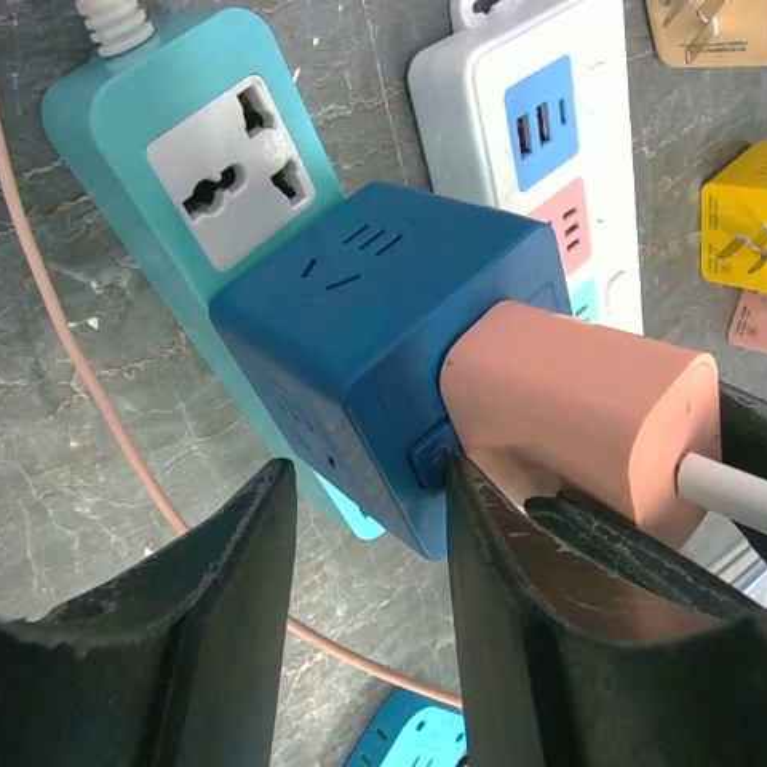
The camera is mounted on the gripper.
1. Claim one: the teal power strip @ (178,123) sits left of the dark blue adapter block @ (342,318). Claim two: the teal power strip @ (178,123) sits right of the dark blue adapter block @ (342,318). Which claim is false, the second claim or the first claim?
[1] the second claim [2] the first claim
[1]
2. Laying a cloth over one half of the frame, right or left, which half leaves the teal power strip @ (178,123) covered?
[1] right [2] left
[2]
